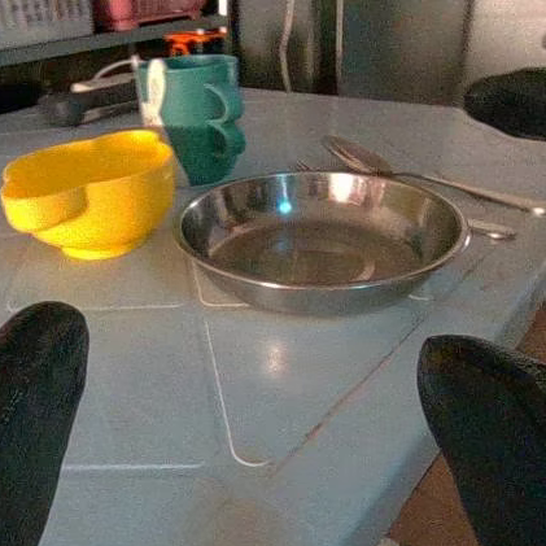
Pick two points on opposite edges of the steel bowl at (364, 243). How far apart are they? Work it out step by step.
Actual size: about 15.4 cm
Opposite edges: (178, 243), (467, 243)
Size in the image = 467 - 178 = 289 px
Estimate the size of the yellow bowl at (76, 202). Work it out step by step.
Actual size: about 10.3 cm
Opposite edges: (6, 218), (173, 181)
Size in the image = sqrt((173 - 6)^2 + (218 - 181)^2) = 171 px
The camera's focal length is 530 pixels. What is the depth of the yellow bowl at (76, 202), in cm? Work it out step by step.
Depth = focal length * actual size / size in the image = 530 * 10.3 / 171 = 31.9 cm
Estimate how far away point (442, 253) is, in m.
0.289
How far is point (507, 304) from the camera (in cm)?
26.9
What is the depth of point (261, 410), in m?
0.215
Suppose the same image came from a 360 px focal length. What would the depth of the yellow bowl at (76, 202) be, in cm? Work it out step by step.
Depth = focal length * actual size / size in the image = 360 * 10.3 / 171 = 21.7 cm
